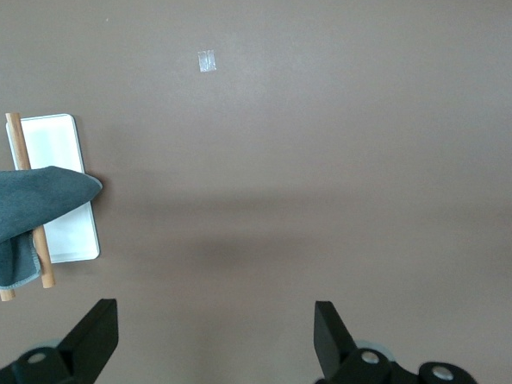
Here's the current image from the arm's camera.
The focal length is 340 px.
Prompt: Need to align with the cloth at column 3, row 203: what's my horizontal and vertical correction, in inches?
Response: left by 11.0 inches, then up by 0.5 inches

Prompt: Would a 6 inches advance of the TCP along its approach vector fall short of the cloth? True or false?
Response: true

